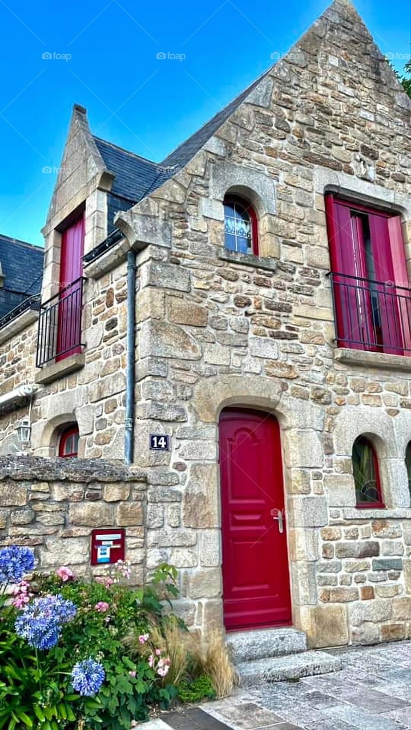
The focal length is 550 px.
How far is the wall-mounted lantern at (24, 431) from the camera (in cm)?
677.3
